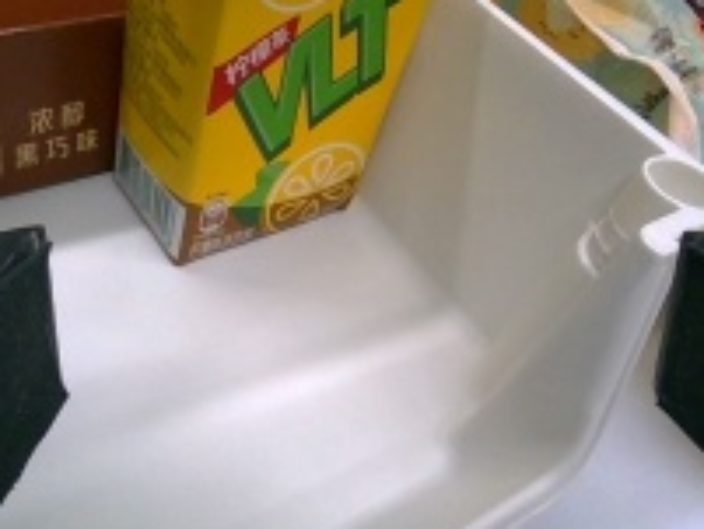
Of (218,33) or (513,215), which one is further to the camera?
(513,215)

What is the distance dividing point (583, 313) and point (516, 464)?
0.040 metres

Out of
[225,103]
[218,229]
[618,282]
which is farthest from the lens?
[218,229]

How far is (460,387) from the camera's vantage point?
0.209 meters

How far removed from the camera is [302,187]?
0.721 ft

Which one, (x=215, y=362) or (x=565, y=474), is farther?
(x=215, y=362)

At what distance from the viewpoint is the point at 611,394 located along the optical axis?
6.33 inches

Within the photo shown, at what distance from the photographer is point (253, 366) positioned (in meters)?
0.197

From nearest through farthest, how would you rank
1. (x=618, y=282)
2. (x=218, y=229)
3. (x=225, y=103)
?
(x=618, y=282)
(x=225, y=103)
(x=218, y=229)

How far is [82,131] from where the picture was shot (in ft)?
0.693

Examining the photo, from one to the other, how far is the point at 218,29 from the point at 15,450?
0.104m

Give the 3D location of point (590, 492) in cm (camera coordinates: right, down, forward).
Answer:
(6.1, 5.9, 19.8)

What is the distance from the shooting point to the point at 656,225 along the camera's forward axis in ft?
0.479

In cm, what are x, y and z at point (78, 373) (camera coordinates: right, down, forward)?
(-6.7, 2.7, 18.2)

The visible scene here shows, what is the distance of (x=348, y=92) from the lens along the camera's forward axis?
0.667 feet

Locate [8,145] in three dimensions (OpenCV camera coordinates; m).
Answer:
(-0.092, -0.032, 0.199)

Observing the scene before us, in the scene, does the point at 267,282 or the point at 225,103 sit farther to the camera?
the point at 267,282

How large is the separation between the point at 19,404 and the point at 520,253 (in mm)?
142

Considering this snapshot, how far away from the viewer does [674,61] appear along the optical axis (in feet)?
0.671

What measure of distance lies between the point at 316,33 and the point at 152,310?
8.3 cm

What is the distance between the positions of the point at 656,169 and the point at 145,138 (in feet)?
0.411

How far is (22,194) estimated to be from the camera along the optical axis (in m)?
0.215

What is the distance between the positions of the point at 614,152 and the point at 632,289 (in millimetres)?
42
